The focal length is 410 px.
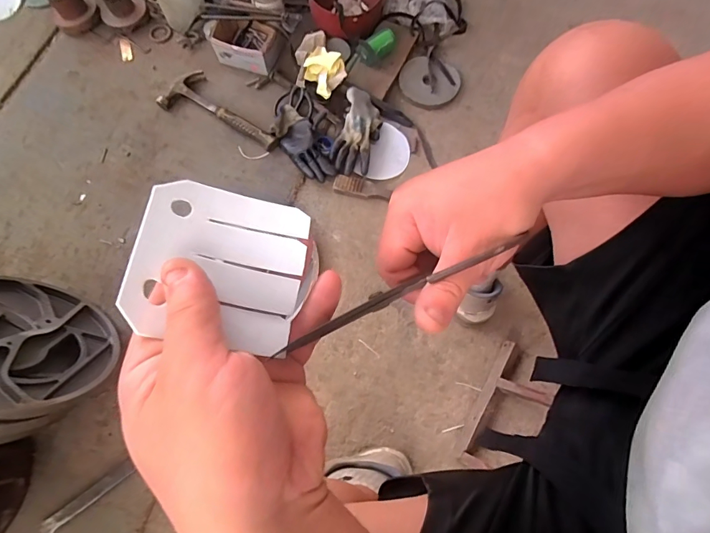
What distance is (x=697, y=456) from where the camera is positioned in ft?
0.717

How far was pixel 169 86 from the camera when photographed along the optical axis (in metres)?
1.125

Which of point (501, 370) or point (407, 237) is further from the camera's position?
point (501, 370)

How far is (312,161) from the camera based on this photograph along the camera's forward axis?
989 millimetres

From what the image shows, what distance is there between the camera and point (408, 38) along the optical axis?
46.25 inches

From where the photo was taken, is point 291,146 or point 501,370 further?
point 291,146

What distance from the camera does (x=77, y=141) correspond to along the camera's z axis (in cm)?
105.6

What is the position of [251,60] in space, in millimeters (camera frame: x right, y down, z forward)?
(-277, -550, 1099)

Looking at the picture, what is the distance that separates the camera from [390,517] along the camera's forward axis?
1.056ft

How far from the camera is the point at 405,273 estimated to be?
0.944 ft

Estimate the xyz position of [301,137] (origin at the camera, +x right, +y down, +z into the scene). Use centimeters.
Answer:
(-13.0, -31.3, 100.2)

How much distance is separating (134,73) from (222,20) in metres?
0.287

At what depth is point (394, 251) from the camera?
0.912ft

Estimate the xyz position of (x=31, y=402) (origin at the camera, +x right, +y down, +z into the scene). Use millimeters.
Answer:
(-493, 208, 627)

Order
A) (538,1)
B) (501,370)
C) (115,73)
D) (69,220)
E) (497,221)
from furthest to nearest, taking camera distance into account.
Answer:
(538,1)
(115,73)
(69,220)
(501,370)
(497,221)

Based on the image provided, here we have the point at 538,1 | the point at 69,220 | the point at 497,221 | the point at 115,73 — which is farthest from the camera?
the point at 538,1

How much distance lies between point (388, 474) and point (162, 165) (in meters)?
0.886

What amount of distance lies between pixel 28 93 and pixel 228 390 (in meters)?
1.357

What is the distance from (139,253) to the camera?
207 millimetres

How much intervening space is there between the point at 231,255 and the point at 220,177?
0.861 meters

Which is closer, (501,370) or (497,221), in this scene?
(497,221)

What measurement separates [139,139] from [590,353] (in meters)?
1.102

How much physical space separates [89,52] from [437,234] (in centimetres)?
135.2
